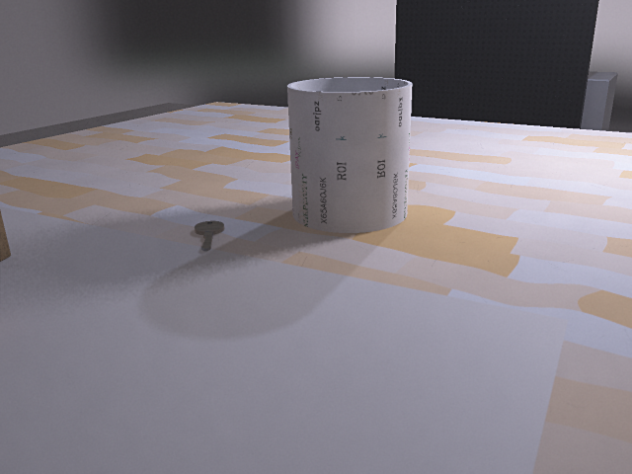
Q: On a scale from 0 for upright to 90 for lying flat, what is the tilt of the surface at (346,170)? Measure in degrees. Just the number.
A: 0
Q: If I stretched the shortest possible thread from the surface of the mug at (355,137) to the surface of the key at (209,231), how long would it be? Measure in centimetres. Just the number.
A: 5.2
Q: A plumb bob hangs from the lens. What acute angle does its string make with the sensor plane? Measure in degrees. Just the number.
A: 22
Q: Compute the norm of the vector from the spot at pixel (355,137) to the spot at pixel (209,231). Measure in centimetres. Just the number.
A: 11.9
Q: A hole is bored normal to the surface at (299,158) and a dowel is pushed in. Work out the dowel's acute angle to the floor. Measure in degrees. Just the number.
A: 0
